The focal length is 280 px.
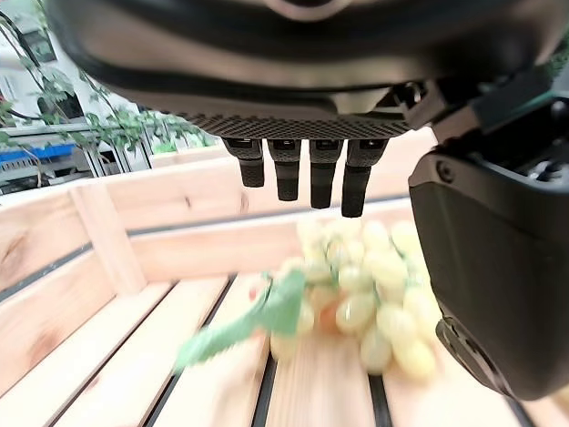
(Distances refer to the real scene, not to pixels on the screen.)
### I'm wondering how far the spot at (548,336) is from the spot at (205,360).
The spot at (548,336) lies at a distance from the spot at (205,360) of about 17.1 cm.

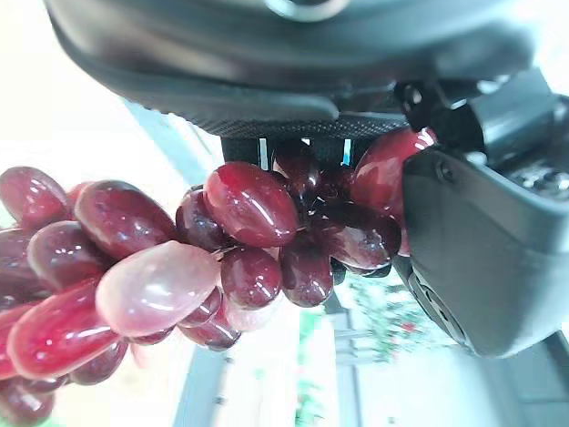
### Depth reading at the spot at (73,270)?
Relative to the camera, the spot at (73,270) sits at a depth of 7.8 cm.

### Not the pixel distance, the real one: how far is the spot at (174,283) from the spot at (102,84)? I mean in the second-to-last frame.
The Euclidean distance from the spot at (174,283) to the spot at (102,84) measures 29.5 cm.

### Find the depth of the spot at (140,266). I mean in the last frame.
From where the picture was taken, the spot at (140,266) is about 7.1 cm away.

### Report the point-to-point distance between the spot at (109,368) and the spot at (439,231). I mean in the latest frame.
A string stretched from the spot at (109,368) to the spot at (439,231) would measure 12.5 cm.

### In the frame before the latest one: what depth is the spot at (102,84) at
The spot at (102,84) sits 5.7 cm from the camera.

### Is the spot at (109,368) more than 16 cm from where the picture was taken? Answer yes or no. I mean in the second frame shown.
No.

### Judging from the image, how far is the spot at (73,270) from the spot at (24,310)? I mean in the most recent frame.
The spot at (24,310) lies at a distance from the spot at (73,270) of about 1.4 cm.

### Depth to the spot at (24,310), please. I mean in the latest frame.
The image puts the spot at (24,310) at a depth of 7.2 cm.

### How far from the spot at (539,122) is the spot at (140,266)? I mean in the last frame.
Going straight from the spot at (140,266) to the spot at (539,122) covers 9.5 cm.

